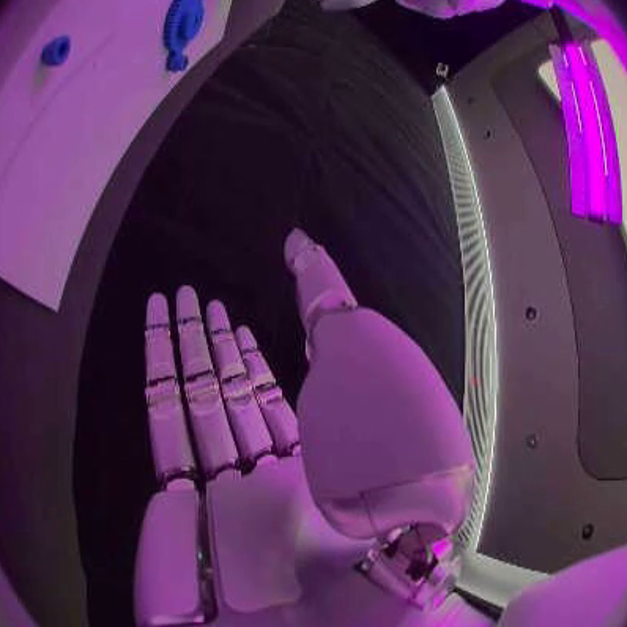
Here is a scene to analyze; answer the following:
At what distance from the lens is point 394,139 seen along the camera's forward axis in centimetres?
112.2

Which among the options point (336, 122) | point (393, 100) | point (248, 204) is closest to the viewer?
point (248, 204)

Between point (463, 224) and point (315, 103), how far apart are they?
1179 mm

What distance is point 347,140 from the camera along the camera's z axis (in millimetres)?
900

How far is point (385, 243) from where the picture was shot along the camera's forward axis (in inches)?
34.65

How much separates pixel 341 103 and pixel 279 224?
794 mm

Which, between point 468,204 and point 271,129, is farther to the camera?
point 468,204

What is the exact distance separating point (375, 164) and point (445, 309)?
709mm

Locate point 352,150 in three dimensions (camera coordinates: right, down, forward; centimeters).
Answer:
(18.2, -62.3, 89.9)

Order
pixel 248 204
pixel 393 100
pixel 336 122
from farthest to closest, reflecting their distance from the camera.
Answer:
pixel 393 100 → pixel 336 122 → pixel 248 204

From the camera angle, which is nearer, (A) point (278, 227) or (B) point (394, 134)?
(A) point (278, 227)

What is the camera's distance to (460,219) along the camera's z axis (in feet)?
4.16

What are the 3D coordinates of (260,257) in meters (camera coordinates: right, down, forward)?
(-0.153, -0.131, 0.602)

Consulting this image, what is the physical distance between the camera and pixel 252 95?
691mm

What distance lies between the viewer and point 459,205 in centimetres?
129.7

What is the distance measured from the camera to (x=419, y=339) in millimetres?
879

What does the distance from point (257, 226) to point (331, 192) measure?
33.7 centimetres

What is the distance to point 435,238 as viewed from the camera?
3.612 feet

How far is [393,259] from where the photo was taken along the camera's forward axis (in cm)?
88.6

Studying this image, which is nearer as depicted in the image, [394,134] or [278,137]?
[278,137]

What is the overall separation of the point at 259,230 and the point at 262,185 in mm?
144

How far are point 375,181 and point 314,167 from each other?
0.34 m

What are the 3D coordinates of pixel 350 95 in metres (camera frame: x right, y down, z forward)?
(0.216, -1.037, 1.009)
